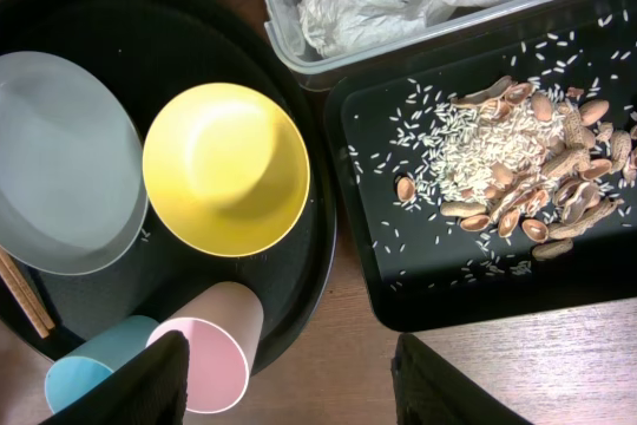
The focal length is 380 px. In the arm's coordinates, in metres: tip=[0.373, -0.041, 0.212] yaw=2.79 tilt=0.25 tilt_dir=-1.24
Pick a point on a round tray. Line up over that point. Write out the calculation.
Round tray: at (158, 47)
Spot straight below the gripper: (333, 195)
Gap right in the picture ≈ -0.140 m
Gap up in the picture ≈ 0.112 m
Picture right, in the arm's axes = (cos(yaw), sin(yaw)) = (cos(2.79), sin(2.79)) = (-0.939, 0.344)
Picture up, in the arm's axes = (-sin(yaw), cos(yaw)) = (-0.344, -0.939)
Move = gap right · picture right + gap up · picture up = -0.140 · (-0.939, 0.344) + 0.112 · (-0.344, -0.939) = (0.093, -0.153) m
Target = tip + move = (0.373, -0.041) + (0.093, -0.153) = (0.466, -0.194) m
Length of the move = √(0.093² + (-0.153)²) = 0.179 m
Already lined up (within 0.02 m)? 0.179 ≥ 0.02, so no
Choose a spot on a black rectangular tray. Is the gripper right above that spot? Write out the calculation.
Black rectangular tray: at (426, 296)
Spot straight below the gripper: (333, 195)
Gap right in the picture ≈ 0.078 m
Gap up in the picture ≈ -0.081 m
Picture right, in the arm's axes = (cos(yaw), sin(yaw)) = (cos(2.79), sin(2.79)) = (-0.939, 0.344)
Picture up, in the arm's axes = (-sin(yaw), cos(yaw)) = (-0.344, -0.939)
Move = gap right · picture right + gap up · picture up = 0.078 · (-0.939, 0.344) + (-0.081) · (-0.344, -0.939) = (-0.045, 0.103) m
Target = tip + move = (0.373, -0.041) + (-0.045, 0.103) = (0.328, 0.062) m
Length of the move = √((-0.045)² + 0.103²) = 0.112 m
Lined up (within 0.02 m)? 0.112 ≥ 0.02, so no
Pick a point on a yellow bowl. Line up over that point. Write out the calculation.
Yellow bowl: at (224, 163)
Spot straight below the gripper: (333, 195)
Gap right in the picture ≈ -0.086 m
Gap up in the picture ≈ 0.023 m
Picture right, in the arm's axes = (cos(yaw), sin(yaw)) = (cos(2.79), sin(2.79)) = (-0.939, 0.344)
Picture up, in the arm's axes = (-sin(yaw), cos(yaw)) = (-0.344, -0.939)
Move = gap right · picture right + gap up · picture up = -0.086 · (-0.939, 0.344) + 0.023 · (-0.344, -0.939) = (0.073, -0.051) m
Target = tip + move = (0.373, -0.041) + (0.073, -0.051) = (0.446, -0.092) m
Length of the move = √(0.073² + (-0.051)²) = 0.089 m
Already lined up (within 0.02 m)? 0.089 ≥ 0.02, so no
